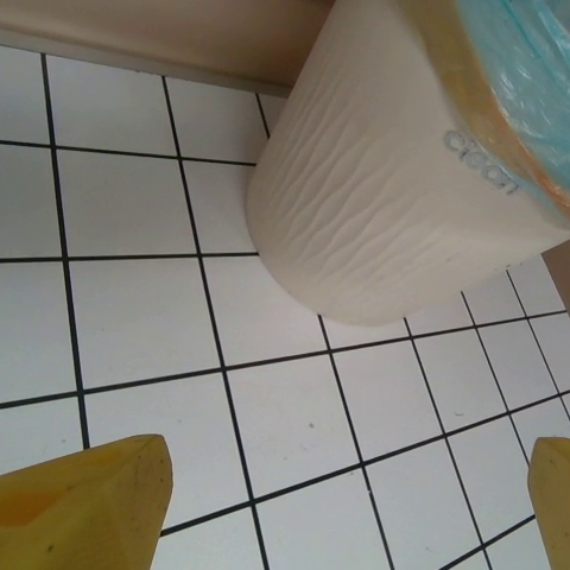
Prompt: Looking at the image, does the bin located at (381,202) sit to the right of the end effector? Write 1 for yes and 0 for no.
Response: 1

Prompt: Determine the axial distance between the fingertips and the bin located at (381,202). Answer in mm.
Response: Still 222 millimeters.

